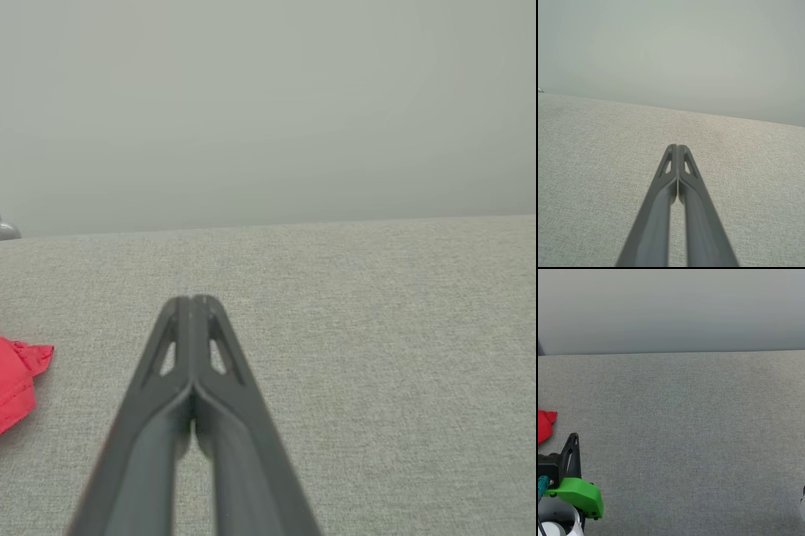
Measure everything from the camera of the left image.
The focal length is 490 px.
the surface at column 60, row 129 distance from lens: 62 cm.
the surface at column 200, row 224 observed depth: 72 cm.
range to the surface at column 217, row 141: 65 cm.
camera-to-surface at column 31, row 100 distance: 60 cm.
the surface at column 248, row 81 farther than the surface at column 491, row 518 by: 37 cm.
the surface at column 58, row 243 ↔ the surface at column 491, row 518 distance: 39 cm.
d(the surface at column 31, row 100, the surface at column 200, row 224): 29 cm.
